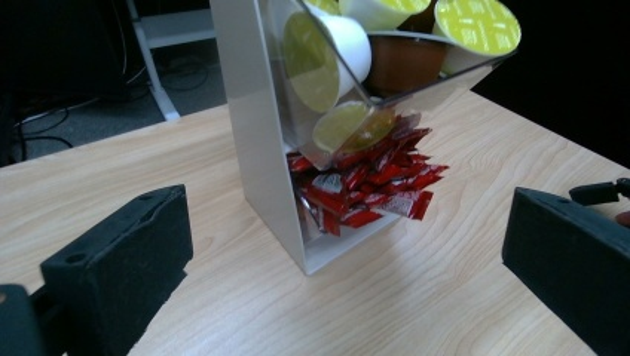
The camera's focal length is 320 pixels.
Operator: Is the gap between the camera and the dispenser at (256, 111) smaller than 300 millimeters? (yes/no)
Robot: yes
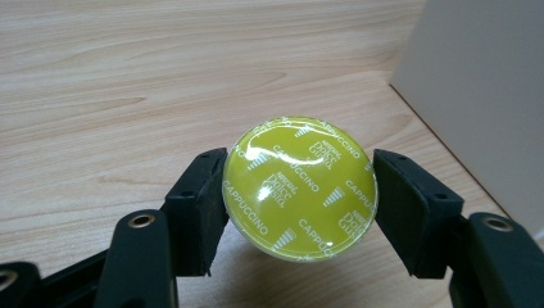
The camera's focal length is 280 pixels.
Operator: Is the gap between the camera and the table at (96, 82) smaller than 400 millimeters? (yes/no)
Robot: yes
